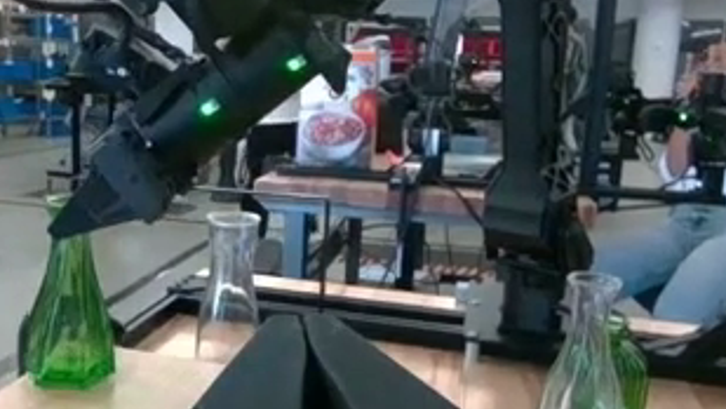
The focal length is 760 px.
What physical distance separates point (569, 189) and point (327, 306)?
0.286 meters

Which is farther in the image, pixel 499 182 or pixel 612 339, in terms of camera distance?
pixel 499 182

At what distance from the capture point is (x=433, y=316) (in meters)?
0.835

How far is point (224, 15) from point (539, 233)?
1.279 ft

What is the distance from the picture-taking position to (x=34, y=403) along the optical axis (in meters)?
0.474

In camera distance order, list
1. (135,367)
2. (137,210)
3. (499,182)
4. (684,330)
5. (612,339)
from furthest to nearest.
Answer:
(684,330), (499,182), (612,339), (135,367), (137,210)

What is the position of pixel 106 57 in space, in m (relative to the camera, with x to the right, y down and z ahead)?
(-0.158, -0.091, 0.452)

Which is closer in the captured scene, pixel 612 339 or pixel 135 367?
pixel 135 367

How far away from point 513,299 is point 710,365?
0.181 m

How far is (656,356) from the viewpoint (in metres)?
0.756

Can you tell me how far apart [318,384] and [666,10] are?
18.066 feet

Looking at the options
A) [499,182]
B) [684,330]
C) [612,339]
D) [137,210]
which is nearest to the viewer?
[137,210]

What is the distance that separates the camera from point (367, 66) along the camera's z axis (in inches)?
80.97

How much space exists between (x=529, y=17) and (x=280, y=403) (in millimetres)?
638

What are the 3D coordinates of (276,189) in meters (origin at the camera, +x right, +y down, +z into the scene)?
(-0.225, -0.038, 1.918)

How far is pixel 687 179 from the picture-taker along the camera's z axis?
2.133 m

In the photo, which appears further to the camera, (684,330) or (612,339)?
(684,330)

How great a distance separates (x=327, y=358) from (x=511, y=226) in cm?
65.7

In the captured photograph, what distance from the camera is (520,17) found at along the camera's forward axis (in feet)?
2.221

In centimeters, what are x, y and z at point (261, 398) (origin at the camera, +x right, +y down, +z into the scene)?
(-1.0, 2.0, 7.6)

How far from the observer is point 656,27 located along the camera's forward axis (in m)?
5.139

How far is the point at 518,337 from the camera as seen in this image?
0.773 metres

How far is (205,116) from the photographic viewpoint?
1.522 feet
